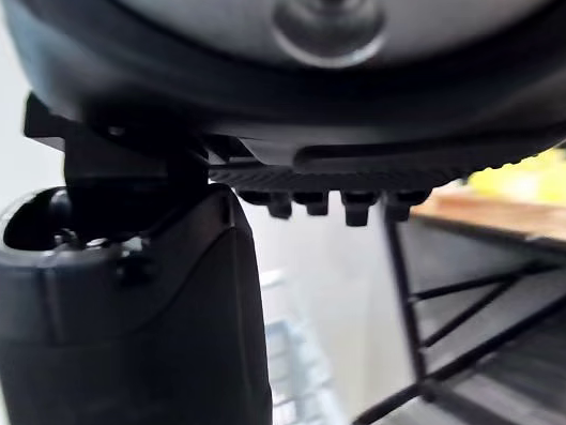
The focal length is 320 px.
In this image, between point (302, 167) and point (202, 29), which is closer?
point (202, 29)

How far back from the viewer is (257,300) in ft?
0.27

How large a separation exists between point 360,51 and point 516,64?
2.3 cm

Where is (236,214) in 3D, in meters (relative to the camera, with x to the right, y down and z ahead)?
(-0.010, 0.001, 0.074)

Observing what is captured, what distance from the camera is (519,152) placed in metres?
0.06

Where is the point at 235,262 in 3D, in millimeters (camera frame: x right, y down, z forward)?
(-10, 11, 72)

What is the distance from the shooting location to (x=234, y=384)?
0.07 m

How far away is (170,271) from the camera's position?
0.06 m

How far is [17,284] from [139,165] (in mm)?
26

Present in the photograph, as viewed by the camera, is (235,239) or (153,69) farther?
(235,239)

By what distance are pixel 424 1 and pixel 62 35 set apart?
1.88 inches

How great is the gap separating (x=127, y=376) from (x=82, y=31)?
50 millimetres

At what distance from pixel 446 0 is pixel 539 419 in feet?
3.53

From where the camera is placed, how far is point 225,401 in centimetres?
6.6

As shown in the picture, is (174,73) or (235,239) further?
(235,239)

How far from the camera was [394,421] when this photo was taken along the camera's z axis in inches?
33.03

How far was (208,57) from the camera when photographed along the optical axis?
0.158ft

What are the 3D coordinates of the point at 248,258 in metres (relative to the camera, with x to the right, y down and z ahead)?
(-0.008, 0.011, 0.077)

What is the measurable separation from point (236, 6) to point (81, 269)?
0.137 ft

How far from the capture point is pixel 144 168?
0.06 metres

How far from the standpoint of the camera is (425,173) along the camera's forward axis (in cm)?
7.7
